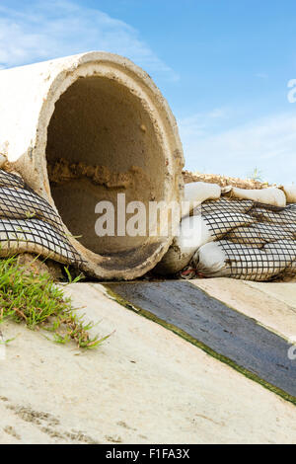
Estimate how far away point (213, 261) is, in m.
3.70
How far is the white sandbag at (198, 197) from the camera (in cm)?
402.0
